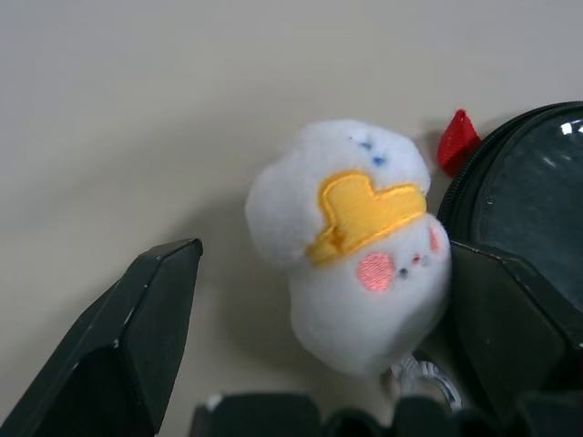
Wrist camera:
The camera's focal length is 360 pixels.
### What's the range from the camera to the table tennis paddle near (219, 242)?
table tennis paddle not visible

### Is there a white-and-yellow plush charm in this image?
yes

